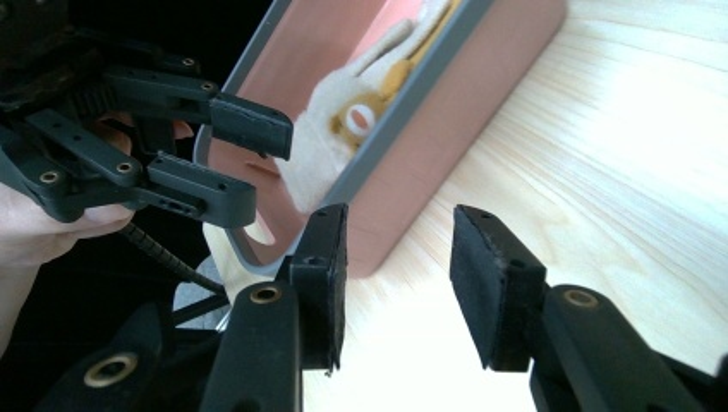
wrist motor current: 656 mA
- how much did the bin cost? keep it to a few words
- can't tell from a photo
- Which one is farther, camera-wise: pixel (694,203) or pixel (158,167)?
- pixel (694,203)
- What depth would a depth sensor at the camera report for pixel (373,380)? Roughly is fine. Don't use digits.
- ten inches
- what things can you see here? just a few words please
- grippers, a hand, a pink bin, fuzzy items, a table
- How far does the bin located at (447,129) lie from the point of view of this shot? Roughly is fine. Don't use digits.
- nine inches
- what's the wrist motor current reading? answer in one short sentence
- the wrist motor current is 656 mA.
- Pixel (564,299) or pixel (313,390), which one's closer?
- pixel (564,299)
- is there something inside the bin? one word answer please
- yes
